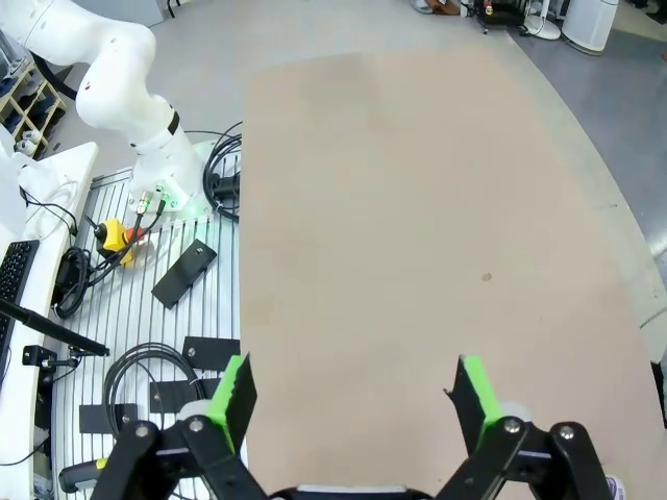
The camera is separated from the spot at pixel x=312, y=384 by 0.46m.
Out of the spot at pixel x=421, y=56 and the spot at pixel x=118, y=82, closest to the camera is the spot at pixel x=118, y=82.
The spot at pixel x=34, y=142 lies at roughly 2.08m from the camera.
